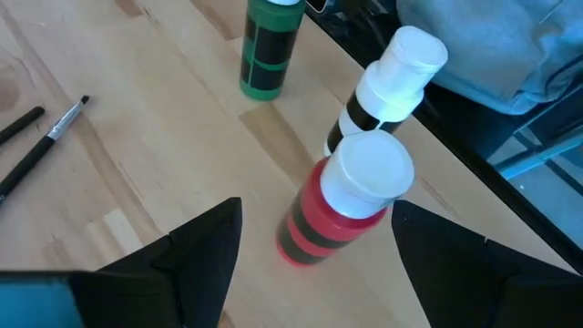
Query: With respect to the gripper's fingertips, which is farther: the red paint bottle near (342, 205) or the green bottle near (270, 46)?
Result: The green bottle.
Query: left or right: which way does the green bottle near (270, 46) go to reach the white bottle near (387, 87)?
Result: Right.
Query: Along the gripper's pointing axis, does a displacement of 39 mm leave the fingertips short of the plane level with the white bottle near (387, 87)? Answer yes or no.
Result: Yes.
